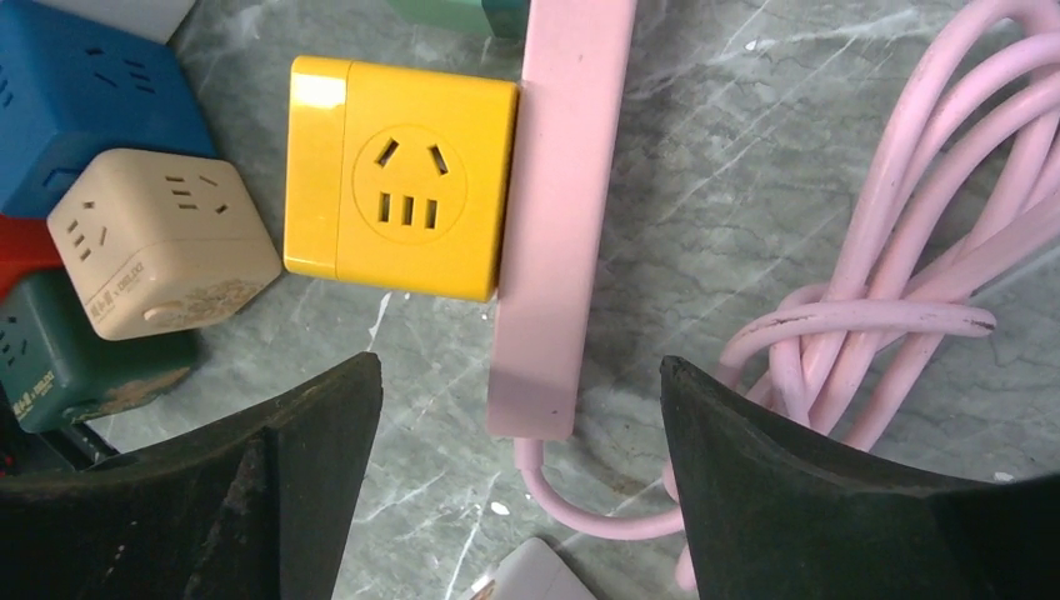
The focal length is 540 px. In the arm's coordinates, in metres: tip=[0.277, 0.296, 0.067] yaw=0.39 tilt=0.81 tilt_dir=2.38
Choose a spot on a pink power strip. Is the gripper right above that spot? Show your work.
Pink power strip: pixel (579, 31)
Going straight down, the gripper lands at: (532, 357)
Gap right in the image ~ 0.015 m
Gap up in the image ~ 0.086 m
Image right, in the arm's axes = (cos(yaw), sin(yaw)) = (cos(0.39), sin(0.39)) = (0.925, 0.380)
Image up, in the arm's axes = (-sin(yaw), cos(yaw)) = (-0.380, 0.925)
Move = gap right * image right + gap up * image up = 0.015 * (0.925, 0.380) + 0.086 * (-0.380, 0.925) = (-0.019, 0.085) m
Target = tip + move = (0.277, 0.296) + (-0.019, 0.085) = (0.258, 0.381) m
Distance to move = sqrt((-0.019)**2 + 0.085**2) = 0.087 m
Lined up (within 0.02 m)? 0.087 >= 0.02, so no
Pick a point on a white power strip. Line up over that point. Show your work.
White power strip: pixel (531, 575)
Going straight down, the gripper lands at: (532, 357)
Gap right in the image ~ -0.012 m
Gap up in the image ~ -0.090 m
Image right, in the arm's axes = (cos(yaw), sin(yaw)) = (cos(0.39), sin(0.39)) = (0.925, 0.380)
Image up, in the arm's axes = (-sin(yaw), cos(yaw)) = (-0.380, 0.925)
Move = gap right * image right + gap up * image up = -0.012 * (0.925, 0.380) + (-0.090) * (-0.380, 0.925) = (0.023, -0.088) m
Target = tip + move = (0.277, 0.296) + (0.023, -0.088) = (0.300, 0.208) m
Distance to move = sqrt(0.023**2 + (-0.088)**2) = 0.091 m
Lined up before the move (within 0.02 m)? 0.091 >= 0.02, so no
